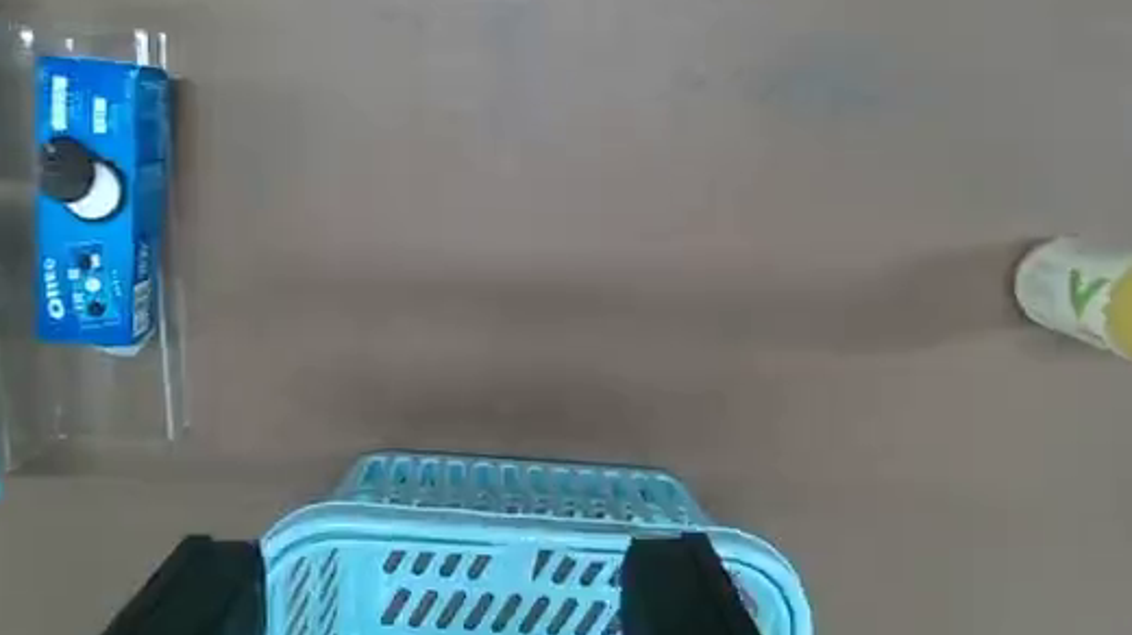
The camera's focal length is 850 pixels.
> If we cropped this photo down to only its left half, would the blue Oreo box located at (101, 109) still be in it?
yes
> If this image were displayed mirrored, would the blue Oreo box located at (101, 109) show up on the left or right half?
right
